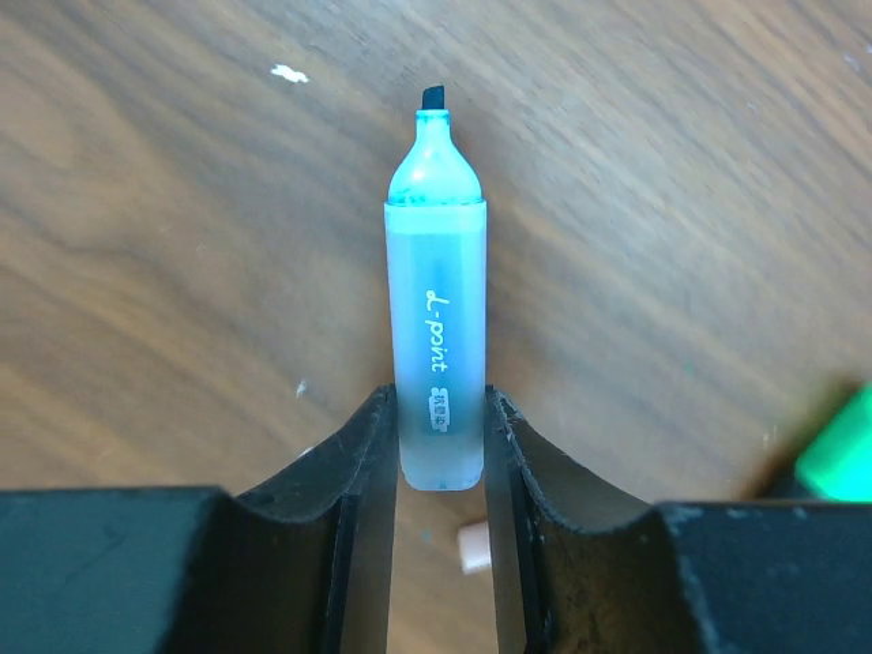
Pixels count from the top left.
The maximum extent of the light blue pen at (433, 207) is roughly 96 mm.
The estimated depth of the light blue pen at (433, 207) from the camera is 109 mm.
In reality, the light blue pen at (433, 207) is 21 mm wide.
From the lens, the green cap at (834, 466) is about 154 mm away.
